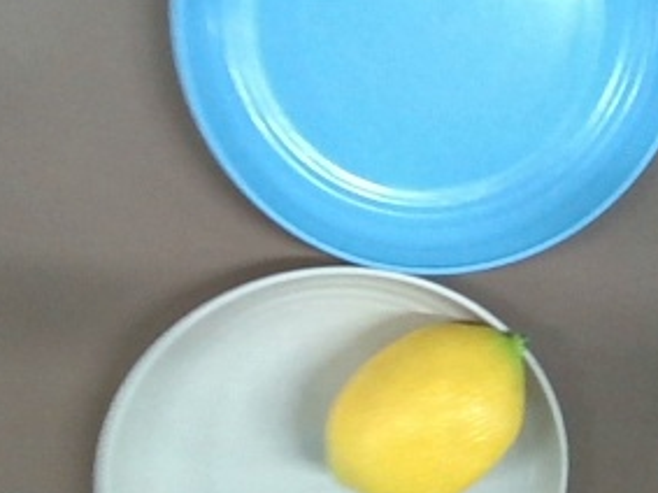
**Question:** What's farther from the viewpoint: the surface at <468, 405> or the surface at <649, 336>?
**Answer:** The surface at <649, 336>.

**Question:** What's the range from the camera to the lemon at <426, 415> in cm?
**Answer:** Roughly 33.3 centimetres.

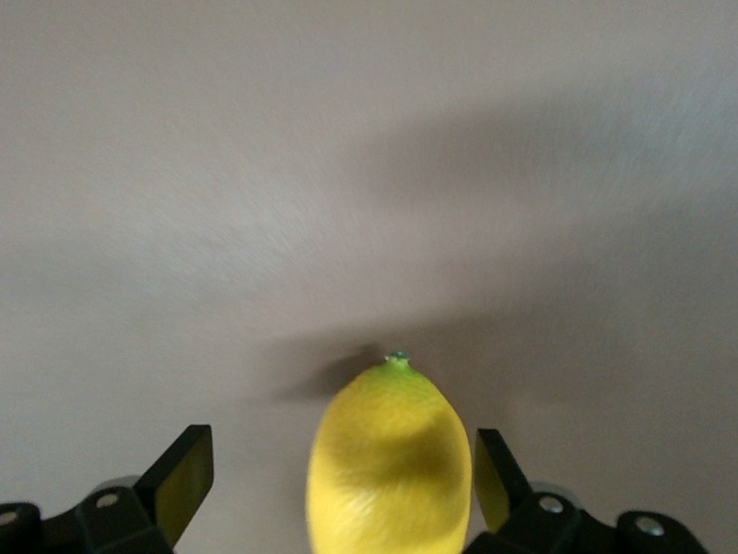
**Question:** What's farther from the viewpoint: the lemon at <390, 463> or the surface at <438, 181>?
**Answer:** The surface at <438, 181>.

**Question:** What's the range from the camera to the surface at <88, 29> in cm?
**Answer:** Roughly 19.0 centimetres.

